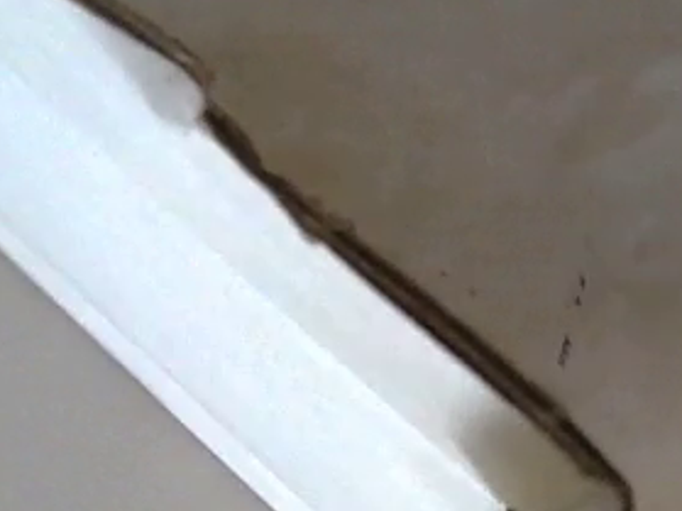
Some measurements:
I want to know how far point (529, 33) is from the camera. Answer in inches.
about 8.8in
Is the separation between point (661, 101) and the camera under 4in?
no
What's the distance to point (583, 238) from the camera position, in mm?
about 213mm
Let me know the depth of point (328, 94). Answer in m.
about 0.235m
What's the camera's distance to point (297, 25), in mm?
about 240mm
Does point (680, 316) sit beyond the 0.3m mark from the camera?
no
